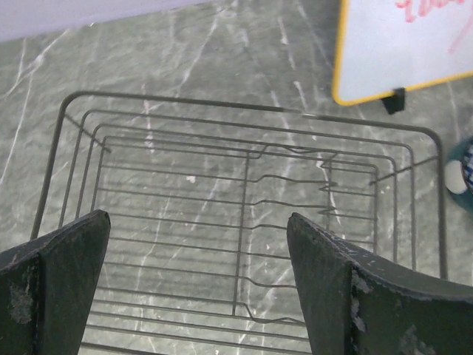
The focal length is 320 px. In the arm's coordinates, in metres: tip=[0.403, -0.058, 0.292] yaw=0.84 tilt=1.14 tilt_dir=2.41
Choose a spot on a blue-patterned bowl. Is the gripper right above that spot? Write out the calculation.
Blue-patterned bowl: at (470, 177)
Where the gripper would land: (204, 246)
Gap right in the picture ≈ 0.307 m
Gap up in the picture ≈ 0.077 m
Picture right, in the arm's axes = (cos(yaw), sin(yaw)) = (cos(0.84), sin(0.84)) = (0.667, 0.745)
Picture up, in the arm's axes = (-sin(yaw), cos(yaw)) = (-0.745, 0.667)
Move = gap right × picture right + gap up × picture up = 0.307 × (0.667, 0.745) + 0.077 × (-0.745, 0.667) = (0.147, 0.280) m
Target = tip + move = (0.403, -0.058) + (0.147, 0.280) = (0.550, 0.222) m
Distance to move = √(0.147² + 0.280²) = 0.316 m
Lined up (within 0.02 m)? 0.316 ≥ 0.02, so no
